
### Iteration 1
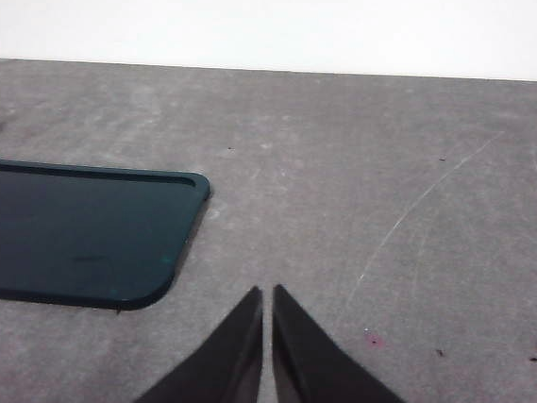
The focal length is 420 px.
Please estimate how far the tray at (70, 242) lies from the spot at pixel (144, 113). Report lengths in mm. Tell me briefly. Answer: About 268 millimeters.
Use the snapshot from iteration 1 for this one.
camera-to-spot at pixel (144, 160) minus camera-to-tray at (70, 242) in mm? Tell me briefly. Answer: It's 119 millimeters deeper.
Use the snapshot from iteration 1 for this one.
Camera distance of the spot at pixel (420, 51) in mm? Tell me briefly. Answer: I'd estimate 665 millimeters.

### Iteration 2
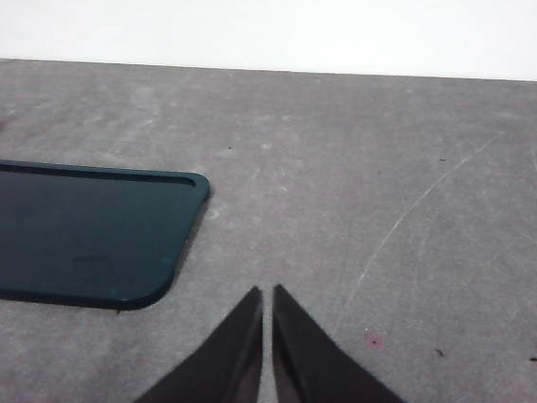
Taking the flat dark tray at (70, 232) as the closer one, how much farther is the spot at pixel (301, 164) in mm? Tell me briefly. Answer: 106 millimeters, approximately.
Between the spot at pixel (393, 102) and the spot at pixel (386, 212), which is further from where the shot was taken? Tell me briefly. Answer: The spot at pixel (393, 102) is farther.
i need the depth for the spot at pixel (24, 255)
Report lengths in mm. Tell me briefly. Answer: I'd say 307 millimeters.
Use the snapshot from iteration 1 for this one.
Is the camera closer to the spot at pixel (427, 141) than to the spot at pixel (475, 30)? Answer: yes
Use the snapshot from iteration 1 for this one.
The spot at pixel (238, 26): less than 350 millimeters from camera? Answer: no
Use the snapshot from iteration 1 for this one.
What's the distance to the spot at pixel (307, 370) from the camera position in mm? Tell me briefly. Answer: The camera is 78 millimeters from the spot at pixel (307, 370).
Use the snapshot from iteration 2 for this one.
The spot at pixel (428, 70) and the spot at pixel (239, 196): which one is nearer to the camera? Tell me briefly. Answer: Pretty sure it's the spot at pixel (239, 196).
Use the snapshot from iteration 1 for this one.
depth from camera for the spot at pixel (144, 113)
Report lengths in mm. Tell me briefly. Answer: It's roughly 545 millimeters from the lens.
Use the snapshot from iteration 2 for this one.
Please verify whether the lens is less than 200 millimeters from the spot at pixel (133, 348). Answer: no
